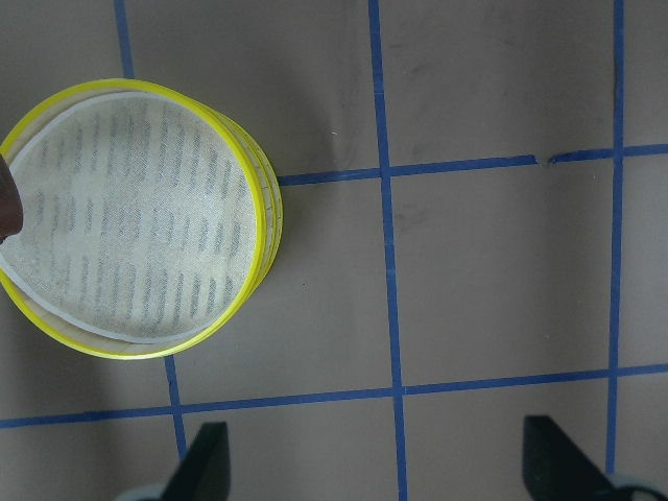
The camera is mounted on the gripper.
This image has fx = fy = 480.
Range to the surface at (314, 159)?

The depth is 48.3 cm.

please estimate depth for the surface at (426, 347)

Around 52.0 cm.

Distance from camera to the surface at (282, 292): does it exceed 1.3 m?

no

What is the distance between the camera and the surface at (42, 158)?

About 38.5 cm from the camera.

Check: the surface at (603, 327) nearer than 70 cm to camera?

yes

